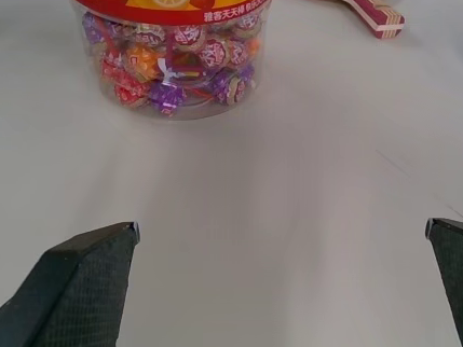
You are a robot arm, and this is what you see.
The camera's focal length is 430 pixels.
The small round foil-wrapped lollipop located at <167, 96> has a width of 2.3 centimetres.
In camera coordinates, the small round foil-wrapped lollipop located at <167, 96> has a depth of 29.9 centimetres.
